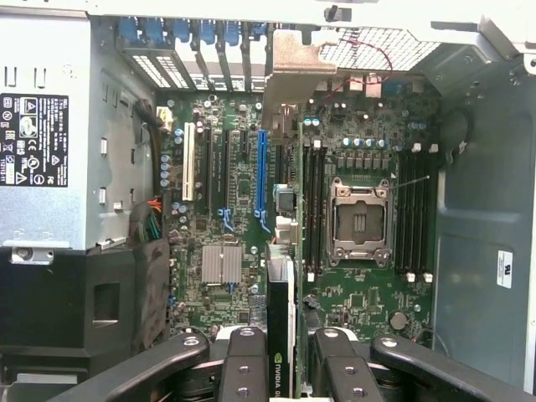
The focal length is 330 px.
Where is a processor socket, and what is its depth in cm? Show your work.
Location: (360, 213)
Edge pixels: (358, 258), (360, 186)
Apparent span = sqrt((360 - 358)^2 + (258 - 186)^2) = 72 px
True span ≈ 8.3 cm
Distance from the camera = focal length * true span / apparent span = 330 * 8.3 / 72 = 38.0 cm
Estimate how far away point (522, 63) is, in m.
0.240
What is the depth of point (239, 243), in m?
0.379
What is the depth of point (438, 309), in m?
0.375
